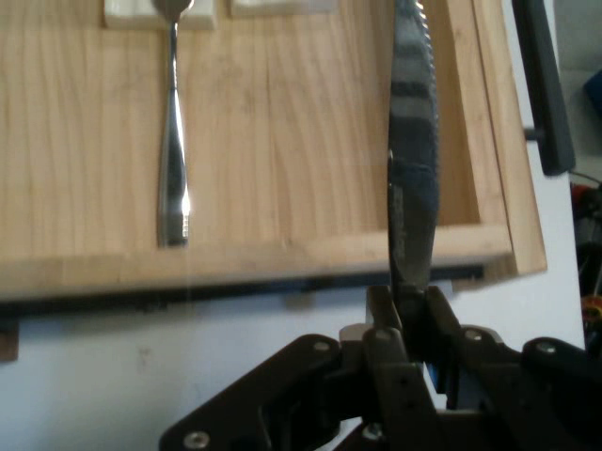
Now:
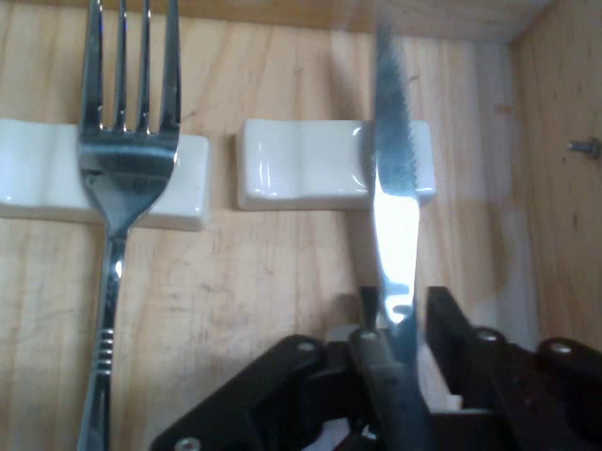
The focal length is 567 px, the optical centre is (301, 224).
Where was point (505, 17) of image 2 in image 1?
out of view
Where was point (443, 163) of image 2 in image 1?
out of view
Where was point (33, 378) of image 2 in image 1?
[138, 100]
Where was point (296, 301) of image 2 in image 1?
[266, 62]
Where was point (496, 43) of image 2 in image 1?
out of view
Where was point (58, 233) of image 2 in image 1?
[141, 34]
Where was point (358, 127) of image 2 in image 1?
out of view
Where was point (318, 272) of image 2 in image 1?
[277, 47]
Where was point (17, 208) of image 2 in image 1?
[121, 18]
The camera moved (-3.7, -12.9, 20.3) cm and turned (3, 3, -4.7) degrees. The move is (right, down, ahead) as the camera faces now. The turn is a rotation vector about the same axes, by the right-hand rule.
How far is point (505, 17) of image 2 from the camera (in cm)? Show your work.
In image 1: out of view, so can't triangulate
Depth ≈ 24.8 cm
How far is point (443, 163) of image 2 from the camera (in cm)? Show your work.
In image 1: out of view, so can't triangulate
Depth ≈ 24.4 cm
